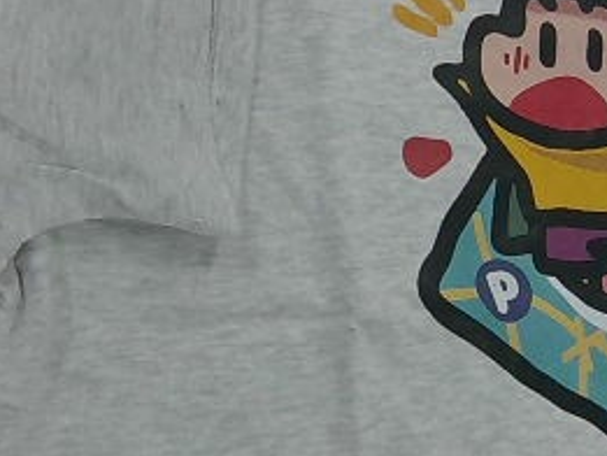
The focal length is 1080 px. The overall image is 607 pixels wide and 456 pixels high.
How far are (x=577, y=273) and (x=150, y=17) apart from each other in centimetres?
20.0

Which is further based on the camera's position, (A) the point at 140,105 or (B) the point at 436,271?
(B) the point at 436,271

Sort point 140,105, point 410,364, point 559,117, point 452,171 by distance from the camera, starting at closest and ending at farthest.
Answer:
1. point 140,105
2. point 410,364
3. point 452,171
4. point 559,117

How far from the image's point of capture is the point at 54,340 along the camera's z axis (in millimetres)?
327

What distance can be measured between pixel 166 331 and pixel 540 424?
0.508 feet

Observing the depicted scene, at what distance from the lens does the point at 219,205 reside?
0.35m

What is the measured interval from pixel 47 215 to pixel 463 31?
7.54 inches

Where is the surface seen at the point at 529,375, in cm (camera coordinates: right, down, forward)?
(8.6, 5.6, 41.4)

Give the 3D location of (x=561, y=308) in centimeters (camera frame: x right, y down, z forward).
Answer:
(10.2, 3.2, 42.7)

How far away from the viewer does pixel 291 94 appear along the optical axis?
1.263ft

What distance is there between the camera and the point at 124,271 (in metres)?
0.34

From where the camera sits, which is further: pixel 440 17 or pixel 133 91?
pixel 440 17

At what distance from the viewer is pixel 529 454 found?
0.41 metres

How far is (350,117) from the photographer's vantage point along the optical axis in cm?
39.5

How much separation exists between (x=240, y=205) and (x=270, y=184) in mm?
15

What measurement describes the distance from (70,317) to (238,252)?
0.06 meters

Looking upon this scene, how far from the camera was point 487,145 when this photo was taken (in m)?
0.43

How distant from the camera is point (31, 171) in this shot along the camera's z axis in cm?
32.6

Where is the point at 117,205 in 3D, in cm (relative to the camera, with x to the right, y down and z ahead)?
(-5.8, -0.7, 33.6)

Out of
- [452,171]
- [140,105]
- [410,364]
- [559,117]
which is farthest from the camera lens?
[559,117]

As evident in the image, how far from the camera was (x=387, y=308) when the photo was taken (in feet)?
1.27

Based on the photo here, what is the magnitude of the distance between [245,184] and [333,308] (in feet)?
0.17

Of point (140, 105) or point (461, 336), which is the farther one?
point (461, 336)
